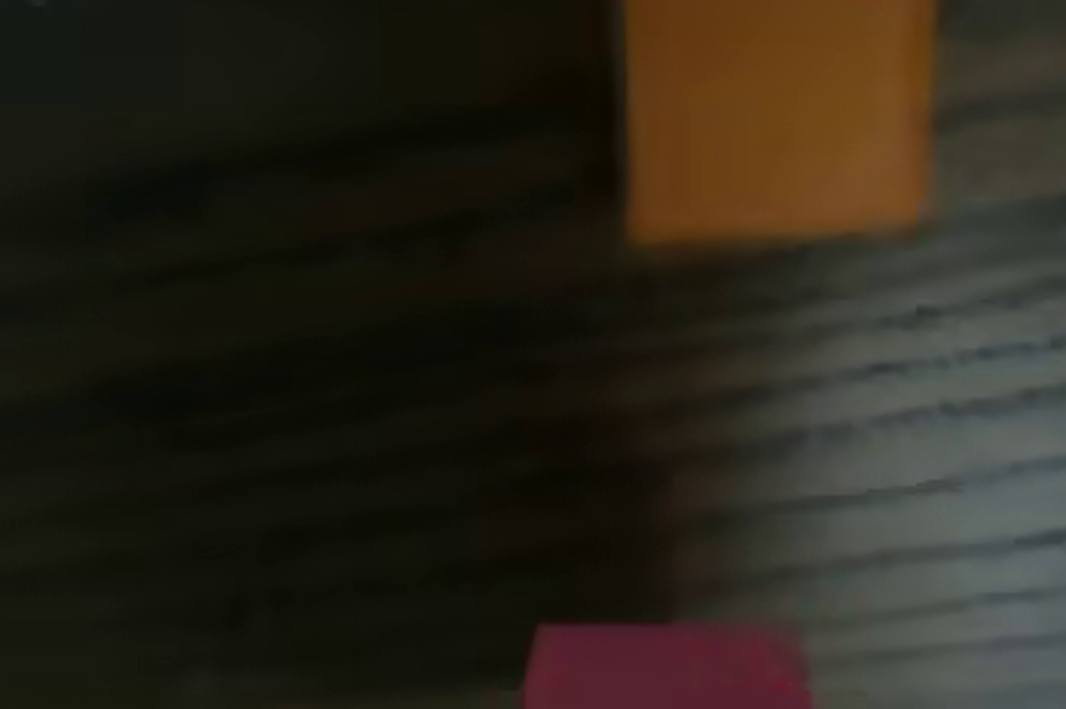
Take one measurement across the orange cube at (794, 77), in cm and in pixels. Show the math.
Actual size ≈ 2.6 cm
Edges: (624, 77), (933, 77)
Apparent size = 933 - 624 = 309 px
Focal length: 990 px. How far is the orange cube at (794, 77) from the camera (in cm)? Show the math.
Depth = focal length * actual size / apparent size = 990 * 2.6 / 309 = 8.3 cm
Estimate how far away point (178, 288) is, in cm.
11.1
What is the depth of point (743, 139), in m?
0.083
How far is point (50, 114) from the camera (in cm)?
10.5
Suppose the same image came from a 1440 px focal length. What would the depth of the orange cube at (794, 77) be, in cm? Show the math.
Depth = focal length * actual size / apparent size = 1440 * 2.6 / 309 = 12.1 cm
